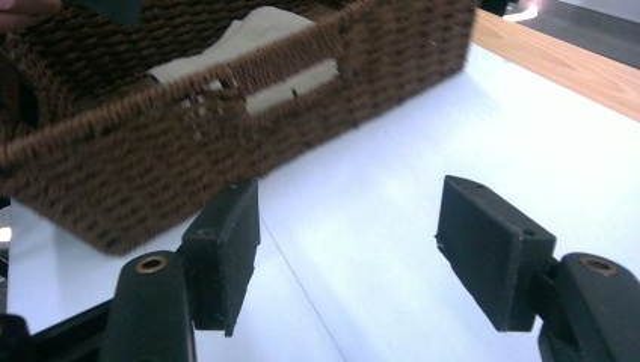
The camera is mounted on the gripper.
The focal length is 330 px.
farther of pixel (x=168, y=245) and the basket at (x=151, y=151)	pixel (x=168, y=245)
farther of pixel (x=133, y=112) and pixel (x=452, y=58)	pixel (x=452, y=58)
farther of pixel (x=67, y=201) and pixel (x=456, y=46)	pixel (x=456, y=46)
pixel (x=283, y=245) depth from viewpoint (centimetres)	24.7
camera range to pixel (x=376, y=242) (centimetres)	23.8
